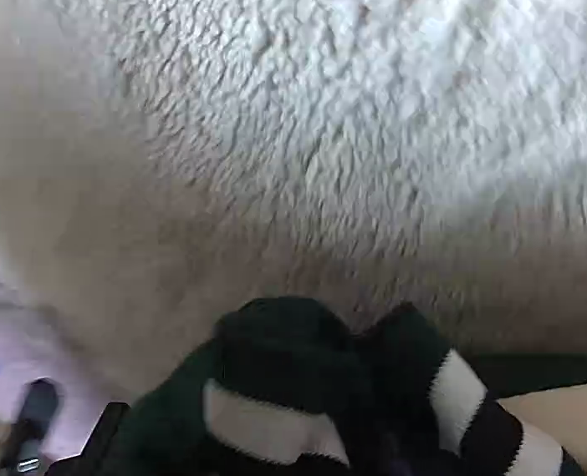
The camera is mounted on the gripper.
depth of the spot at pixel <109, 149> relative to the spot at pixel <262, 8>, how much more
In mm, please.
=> 44 millimeters
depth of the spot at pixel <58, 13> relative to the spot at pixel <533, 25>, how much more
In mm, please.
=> 31 millimeters
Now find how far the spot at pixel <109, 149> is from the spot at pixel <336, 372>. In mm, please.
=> 87 millimeters
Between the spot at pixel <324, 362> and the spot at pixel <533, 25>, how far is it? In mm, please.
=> 73 millimeters
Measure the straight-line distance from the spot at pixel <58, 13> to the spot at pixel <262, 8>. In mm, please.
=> 53 millimeters
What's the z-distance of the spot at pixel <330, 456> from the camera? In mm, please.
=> 92 millimeters
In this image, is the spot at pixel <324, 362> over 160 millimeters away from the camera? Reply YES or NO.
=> NO
